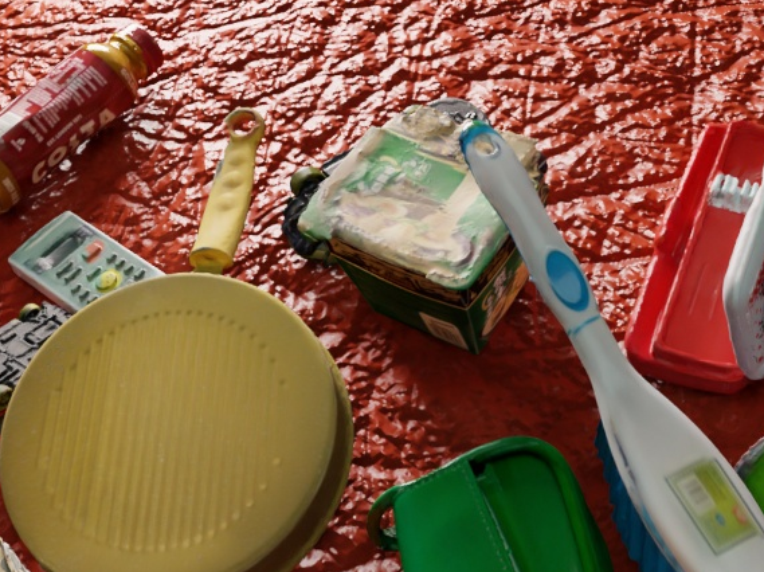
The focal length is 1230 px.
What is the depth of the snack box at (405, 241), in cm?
73.9
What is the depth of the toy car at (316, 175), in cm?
82.1
